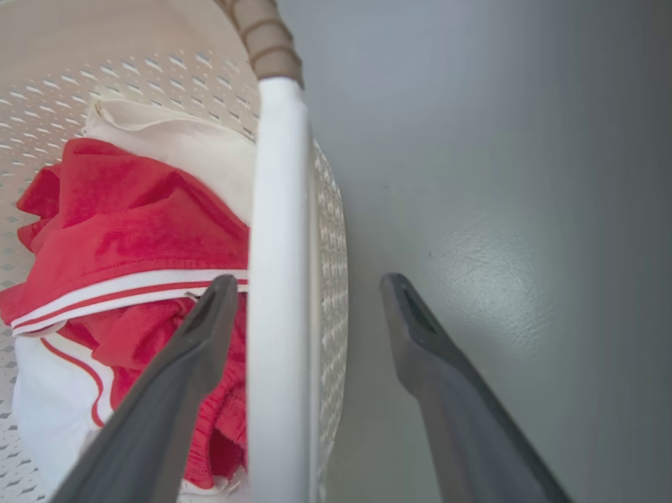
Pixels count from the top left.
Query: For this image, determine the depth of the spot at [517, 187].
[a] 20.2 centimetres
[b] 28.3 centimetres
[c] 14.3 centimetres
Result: [a]
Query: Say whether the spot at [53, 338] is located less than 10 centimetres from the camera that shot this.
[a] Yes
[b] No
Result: [b]
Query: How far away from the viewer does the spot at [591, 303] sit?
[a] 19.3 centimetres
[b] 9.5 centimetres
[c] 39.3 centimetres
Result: [a]
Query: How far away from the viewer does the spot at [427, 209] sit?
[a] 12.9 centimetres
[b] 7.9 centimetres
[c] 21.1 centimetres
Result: [c]
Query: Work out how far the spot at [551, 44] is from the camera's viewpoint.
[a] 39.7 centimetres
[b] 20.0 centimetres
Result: [b]
